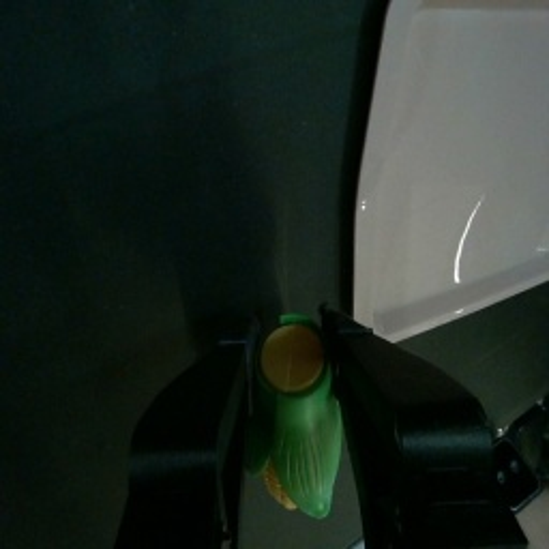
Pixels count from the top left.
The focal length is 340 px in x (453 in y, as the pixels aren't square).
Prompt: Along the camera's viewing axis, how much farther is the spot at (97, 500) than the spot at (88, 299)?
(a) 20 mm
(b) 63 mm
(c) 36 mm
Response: (c) 36 mm

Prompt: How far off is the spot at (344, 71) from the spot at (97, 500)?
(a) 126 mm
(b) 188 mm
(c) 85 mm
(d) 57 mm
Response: (b) 188 mm

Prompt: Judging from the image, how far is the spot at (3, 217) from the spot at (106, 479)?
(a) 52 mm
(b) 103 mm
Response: (b) 103 mm

